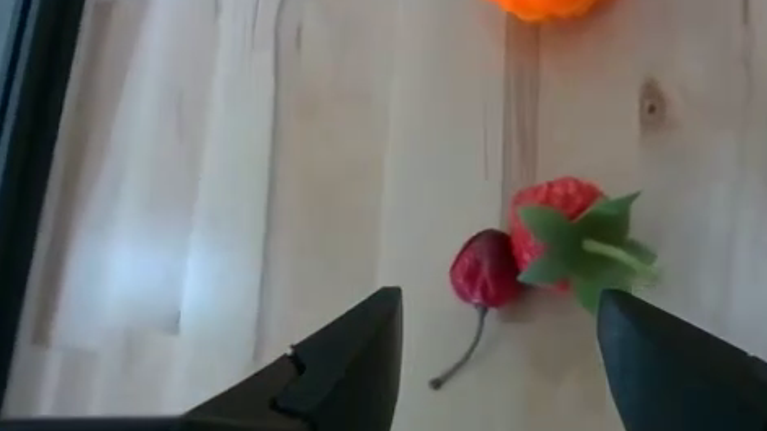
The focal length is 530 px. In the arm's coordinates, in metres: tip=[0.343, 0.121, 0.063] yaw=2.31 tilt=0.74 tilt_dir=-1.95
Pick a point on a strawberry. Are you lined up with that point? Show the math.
Strawberry: pixel (567, 230)
Going straight down, the gripper lands at: (557, 332)
Offset right in the picture ≈ 0.010 m
Offset up in the picture ≈ 0.023 m
Picture right, in the arm's axes = (cos(yaw), sin(yaw)) = (cos(2.31), sin(2.31)) = (-0.674, 0.739)
Picture up, in the arm's axes = (-sin(yaw), cos(yaw)) = (-0.739, -0.674)
Move = offset right · picture right + offset up · picture up = 0.010 · (-0.674, 0.739) + 0.023 · (-0.739, -0.674) = (-0.024, -0.008) m
New position = tip + move = (0.343, 0.121) + (-0.024, -0.008) = (0.319, 0.113) m
Distance to move = √((-0.024)² + (-0.008)²) = 0.025 m
Lined up (within 0.02 m)? 0.025 ≥ 0.02, so no
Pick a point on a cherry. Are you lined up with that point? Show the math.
Cherry: pixel (481, 269)
Going straight down, the gripper lands at: (557, 332)
Offset right in the picture ≈ -0.018 m
Offset up in the picture ≈ 0.018 m
Picture right, in the arm's axes = (cos(yaw), sin(yaw)) = (cos(2.31), sin(2.31)) = (-0.674, 0.739)
Picture up, in the arm's axes = (-sin(yaw), cos(yaw)) = (-0.739, -0.674)
Move = offset right · picture right + offset up · picture up = -0.018 · (-0.674, 0.739) + 0.018 · (-0.739, -0.674) = (-0.001, -0.025) m
New position = tip + move = (0.343, 0.121) + (-0.001, -0.025) = (0.342, 0.096) m
Distance to move = √((-0.001)² + (-0.025)²) = 0.025 m
Lined up (within 0.02 m)? 0.025 ≥ 0.02, so no
